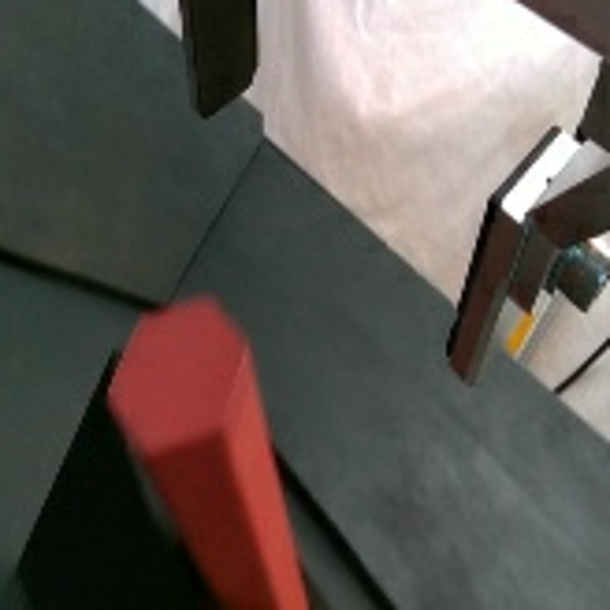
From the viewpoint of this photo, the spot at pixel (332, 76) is 28.3in away.
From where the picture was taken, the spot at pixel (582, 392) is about 21.3in away.
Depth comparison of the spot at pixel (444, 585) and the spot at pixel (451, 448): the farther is the spot at pixel (451, 448).
